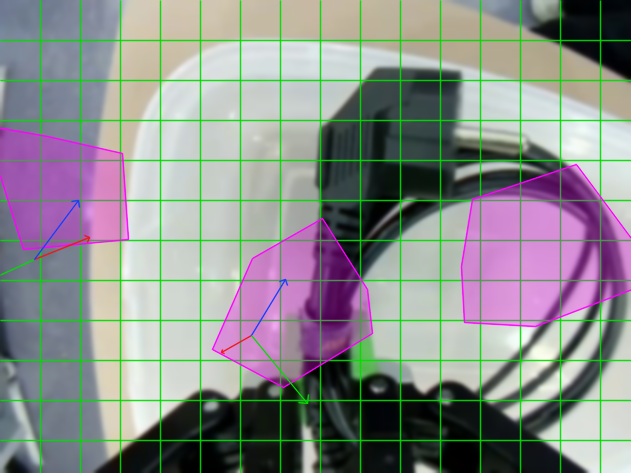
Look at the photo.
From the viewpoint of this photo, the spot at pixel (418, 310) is 9.9 inches away.
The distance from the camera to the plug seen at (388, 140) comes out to 4.3 inches.
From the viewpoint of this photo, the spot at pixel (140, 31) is 8.4 inches away.
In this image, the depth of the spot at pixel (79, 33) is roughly 39.0 inches.
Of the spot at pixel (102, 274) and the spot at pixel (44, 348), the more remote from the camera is the spot at pixel (44, 348).
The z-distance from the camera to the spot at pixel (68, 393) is 51.3 inches.
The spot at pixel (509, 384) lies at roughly 10.6 inches from the camera.
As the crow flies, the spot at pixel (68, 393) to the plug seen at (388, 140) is 65.4 inches.
